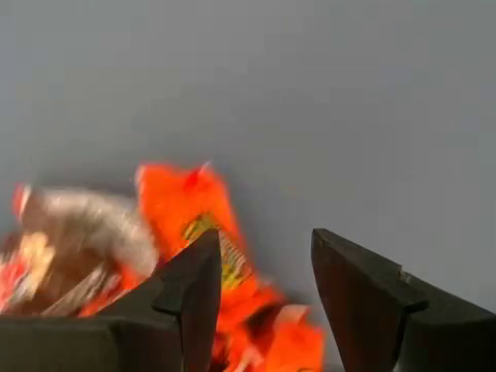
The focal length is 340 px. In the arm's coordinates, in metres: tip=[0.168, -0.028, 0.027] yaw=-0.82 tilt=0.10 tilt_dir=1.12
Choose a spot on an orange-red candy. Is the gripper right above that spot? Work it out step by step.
Orange-red candy: at (194, 212)
Where the gripper would land: (260, 212)
Gap right in the picture ≈ -0.025 m
Gap up in the picture ≈ 0.006 m
Picture right, in the arm's axes = (cos(yaw), sin(yaw)) = (cos(-0.82), sin(-0.82)) = (0.682, -0.731)
Picture up, in the arm's axes = (-sin(yaw), cos(yaw)) = (0.731, 0.682)
Move = gap right × picture right + gap up × picture up = -0.025 × (0.682, -0.731) + 0.006 × (0.731, 0.682) = (-0.013, 0.022) m
Goal = tip + move = (0.168, -0.028) + (-0.013, 0.022) = (0.155, -0.006) m
Distance to move = √((-0.013)² + 0.022²) = 0.026 m
Lined up (within 0.02 m)? 0.026 ≥ 0.02, so no
